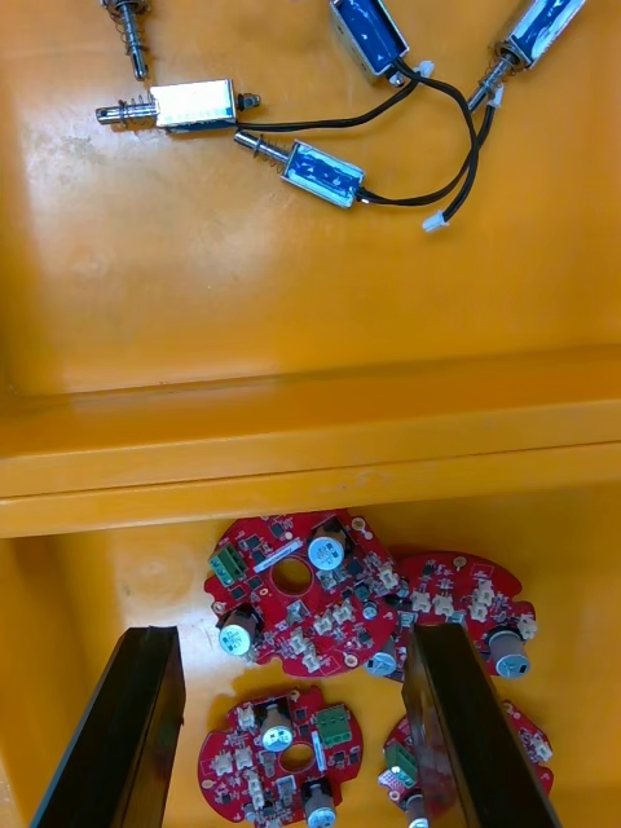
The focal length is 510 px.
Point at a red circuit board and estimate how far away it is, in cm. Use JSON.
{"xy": [220, 778], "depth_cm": 27.1}
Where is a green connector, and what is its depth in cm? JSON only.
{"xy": [333, 726], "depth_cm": 26.8}
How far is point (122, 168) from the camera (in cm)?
20.5
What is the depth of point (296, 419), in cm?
17.9
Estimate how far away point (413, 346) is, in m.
0.226
